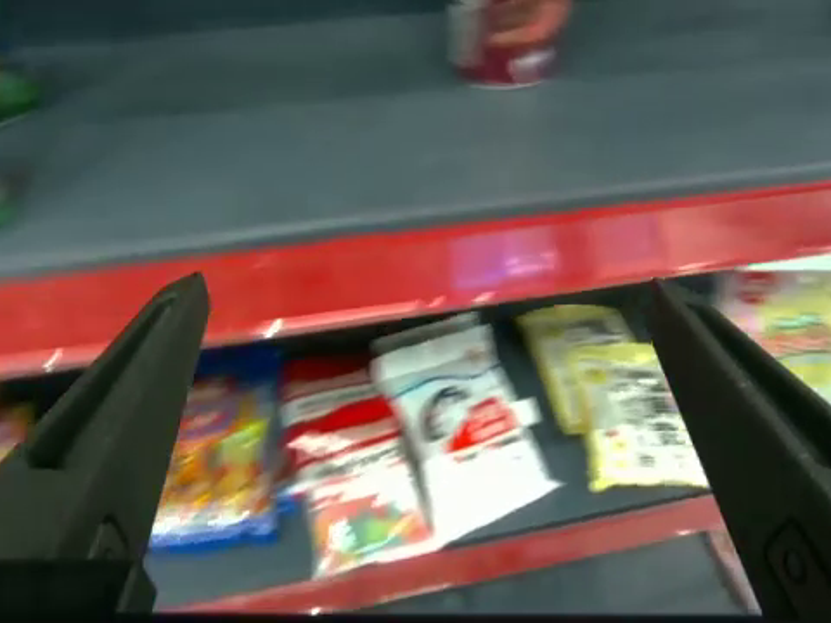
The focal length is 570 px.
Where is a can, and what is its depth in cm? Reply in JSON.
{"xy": [504, 32], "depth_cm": 34.8}
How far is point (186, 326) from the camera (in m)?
0.12
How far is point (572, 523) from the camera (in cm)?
59.5
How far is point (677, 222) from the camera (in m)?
0.28
